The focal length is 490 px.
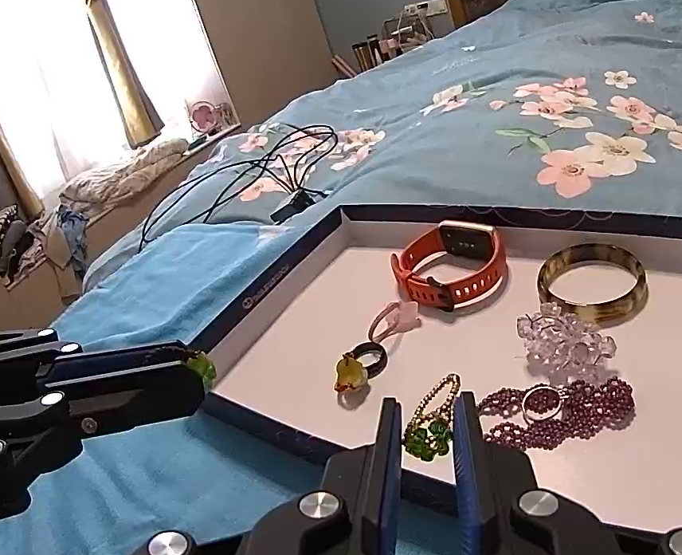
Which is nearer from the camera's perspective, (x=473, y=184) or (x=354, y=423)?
(x=354, y=423)

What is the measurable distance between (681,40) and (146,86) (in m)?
2.432

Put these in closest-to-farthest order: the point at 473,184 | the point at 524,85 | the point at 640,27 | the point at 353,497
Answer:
the point at 353,497, the point at 473,184, the point at 524,85, the point at 640,27

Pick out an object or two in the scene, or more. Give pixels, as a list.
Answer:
- green pendant [429,419]

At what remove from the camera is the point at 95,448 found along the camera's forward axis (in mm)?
286

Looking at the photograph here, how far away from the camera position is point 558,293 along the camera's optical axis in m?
0.252

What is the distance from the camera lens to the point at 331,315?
31.4 cm

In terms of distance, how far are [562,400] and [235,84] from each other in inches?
101.86

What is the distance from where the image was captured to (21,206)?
6.471ft

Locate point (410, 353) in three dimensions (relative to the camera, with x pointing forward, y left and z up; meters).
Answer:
(0.259, -0.037, -0.041)

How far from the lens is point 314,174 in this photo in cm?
89.3

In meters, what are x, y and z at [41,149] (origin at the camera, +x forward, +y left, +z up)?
(2.082, 1.542, 0.638)

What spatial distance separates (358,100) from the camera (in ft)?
3.913

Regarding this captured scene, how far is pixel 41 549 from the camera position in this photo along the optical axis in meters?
0.224

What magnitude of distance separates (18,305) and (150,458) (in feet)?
6.447

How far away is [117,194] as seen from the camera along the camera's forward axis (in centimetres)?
206.4

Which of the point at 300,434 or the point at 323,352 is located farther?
the point at 323,352

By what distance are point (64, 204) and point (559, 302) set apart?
231.5cm
